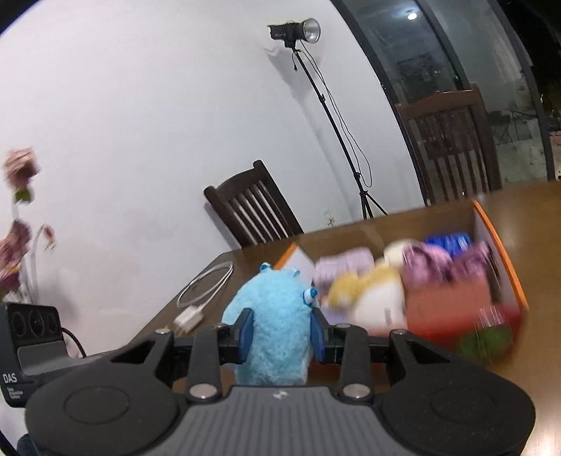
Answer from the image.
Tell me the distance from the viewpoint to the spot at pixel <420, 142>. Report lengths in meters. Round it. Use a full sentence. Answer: The z-distance from the camera to the spot at pixel <420, 142> is 0.98 m.
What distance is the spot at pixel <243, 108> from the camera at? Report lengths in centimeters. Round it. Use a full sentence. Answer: From where the picture was taken, the spot at pixel <243, 108> is about 116 cm away.
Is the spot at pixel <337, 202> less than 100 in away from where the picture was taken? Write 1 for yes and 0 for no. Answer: 1
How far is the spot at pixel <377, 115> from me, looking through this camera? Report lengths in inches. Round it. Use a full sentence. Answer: From where the picture was taken, the spot at pixel <377, 115> is about 59 in away.
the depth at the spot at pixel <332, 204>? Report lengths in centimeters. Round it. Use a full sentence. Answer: The distance between the lens and the spot at pixel <332, 204> is 176 cm.
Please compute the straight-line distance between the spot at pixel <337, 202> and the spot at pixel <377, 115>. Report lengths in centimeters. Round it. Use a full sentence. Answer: A straight line from the spot at pixel <337, 202> to the spot at pixel <377, 115> would be 70 cm long.
